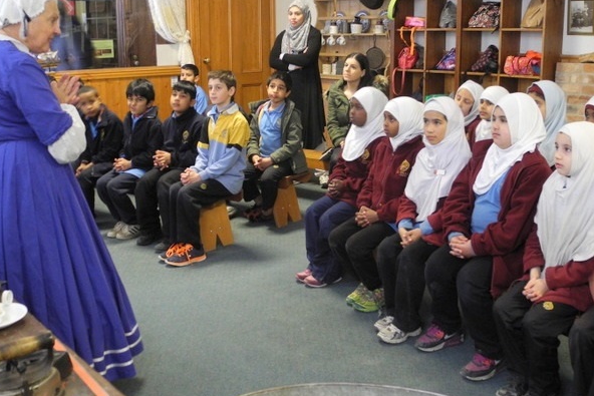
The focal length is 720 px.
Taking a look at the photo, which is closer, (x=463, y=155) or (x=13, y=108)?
(x=13, y=108)

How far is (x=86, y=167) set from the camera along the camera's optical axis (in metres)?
4.98

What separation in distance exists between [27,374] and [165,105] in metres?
6.14

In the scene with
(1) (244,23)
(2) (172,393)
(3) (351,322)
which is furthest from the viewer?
(1) (244,23)

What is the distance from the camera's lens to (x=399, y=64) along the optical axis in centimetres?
695

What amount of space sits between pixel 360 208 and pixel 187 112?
1639mm

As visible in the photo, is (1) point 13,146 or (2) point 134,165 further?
(2) point 134,165

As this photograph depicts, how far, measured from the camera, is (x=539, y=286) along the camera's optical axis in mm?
2536

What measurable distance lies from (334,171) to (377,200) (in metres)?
0.47

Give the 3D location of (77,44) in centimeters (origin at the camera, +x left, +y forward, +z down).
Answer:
(204, 660, -143)

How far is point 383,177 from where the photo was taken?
3.48 meters

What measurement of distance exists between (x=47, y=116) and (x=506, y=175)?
1.72 m

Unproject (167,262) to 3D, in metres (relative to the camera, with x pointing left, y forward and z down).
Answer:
(0.77, 4.24, 0.38)

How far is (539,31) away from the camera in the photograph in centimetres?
596

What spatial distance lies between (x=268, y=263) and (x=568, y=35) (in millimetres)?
3405

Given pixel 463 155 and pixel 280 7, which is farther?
pixel 280 7

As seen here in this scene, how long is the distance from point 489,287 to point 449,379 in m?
0.41

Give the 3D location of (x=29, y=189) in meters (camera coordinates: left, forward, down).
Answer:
(0.89, 2.37, -0.03)

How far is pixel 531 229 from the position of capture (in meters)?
2.71

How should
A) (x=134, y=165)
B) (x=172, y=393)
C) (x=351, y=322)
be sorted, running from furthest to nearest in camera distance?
(x=134, y=165)
(x=351, y=322)
(x=172, y=393)

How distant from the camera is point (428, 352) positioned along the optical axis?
10.1 ft

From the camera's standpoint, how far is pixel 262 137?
195 inches

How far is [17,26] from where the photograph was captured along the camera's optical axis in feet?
7.71
